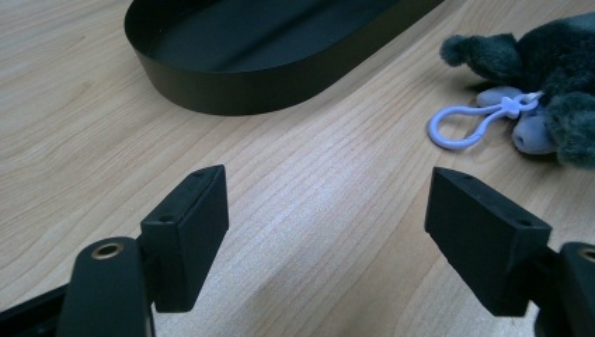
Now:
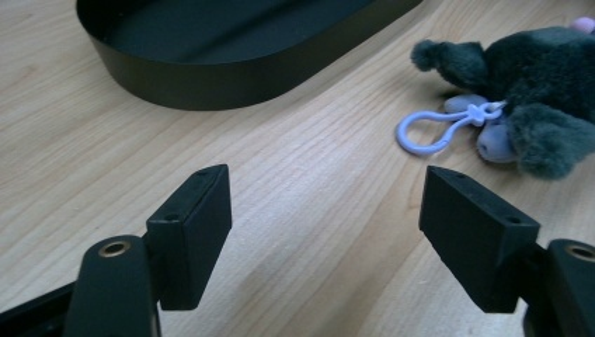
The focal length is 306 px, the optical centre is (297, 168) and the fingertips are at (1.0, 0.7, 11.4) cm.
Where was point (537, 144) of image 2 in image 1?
[578, 133]
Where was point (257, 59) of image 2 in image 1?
[289, 64]
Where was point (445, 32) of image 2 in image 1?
[475, 26]
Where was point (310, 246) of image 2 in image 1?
[348, 240]
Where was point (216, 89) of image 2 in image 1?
[251, 94]
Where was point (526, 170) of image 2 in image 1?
[567, 160]
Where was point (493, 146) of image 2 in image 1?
[530, 138]
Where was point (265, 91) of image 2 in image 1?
[296, 95]
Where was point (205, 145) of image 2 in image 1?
[243, 147]
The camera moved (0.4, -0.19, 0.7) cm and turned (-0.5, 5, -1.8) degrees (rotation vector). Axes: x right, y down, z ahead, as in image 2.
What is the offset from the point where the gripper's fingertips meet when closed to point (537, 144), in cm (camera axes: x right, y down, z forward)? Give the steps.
In image 1: (578, 133)
Lens distortion: small
With the camera's turn undone = (578, 133) rotated by (0.5, -5, 1.8) degrees = (533, 141)
Parallax in x = 533 - 537 = -4 px, too small to triangulate
Estimated depth ≈ 12.1 cm
Right of the camera = (x - centre x) * depth / focal length = (537 - 297) * 12.1 / 306 = 9.5 cm
Down from the camera = (y - centre y) * depth / focal length = (144 - 168) * 12.1 / 306 = -0.9 cm
Offset = (right, down, depth) - fingertips = (9.5, -0.9, 12.1) - (1.0, 0.7, 11.4) = (8.5, -1.6, 0.7) cm
Is that point where the fingertips would close? no
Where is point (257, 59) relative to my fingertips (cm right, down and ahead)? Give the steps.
In image 1: (289, 64)
Lens distortion: small
With the camera's turn undone = (289, 64) rotated by (0.5, -5, 1.8) degrees = (265, 60)
Parallax in x = 265 - 257 = 8 px, too small to triangulate
Estimated depth ≈ 15.4 cm
Right of the camera = (x - centre x) * depth / focal length = (257 - 297) * 15.4 / 306 = -2.0 cm
Down from the camera = (y - centre y) * depth / focal length = (59 - 168) * 15.4 / 306 = -5.5 cm
Offset = (right, down, depth) - fingertips = (-2.0, -5.5, 15.4) - (1.0, 0.7, 11.4) = (-3.0, -6.2, 4.0) cm
Is that point where the fingertips would close? no
